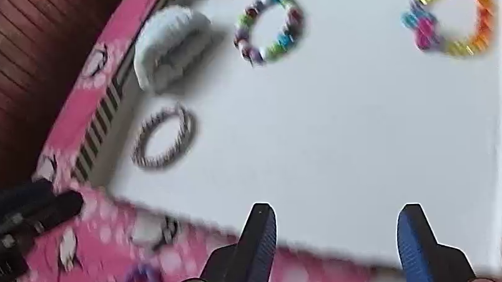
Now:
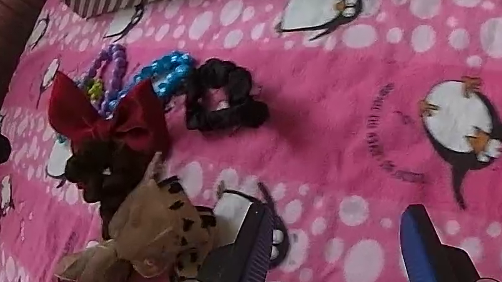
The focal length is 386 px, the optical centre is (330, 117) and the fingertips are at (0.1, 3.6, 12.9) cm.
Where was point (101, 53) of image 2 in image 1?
[132, 268]
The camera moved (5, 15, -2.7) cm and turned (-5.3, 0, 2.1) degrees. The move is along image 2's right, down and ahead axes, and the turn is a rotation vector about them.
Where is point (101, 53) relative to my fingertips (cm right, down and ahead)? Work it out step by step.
In image 1: (132, 268)
Lens distortion: too large to triangulate
Estimated depth ≈ 27.7 cm
Right of the camera ≈ -19.1 cm
Down from the camera ≈ -5.4 cm
From the fingertips = (right, down, depth) - fingertips = (-19.1, -5.4, 27.7) - (0.1, 3.6, 12.9) = (-19.2, -9.0, 14.8) cm
If I closed now, would that point be between the fingertips? no
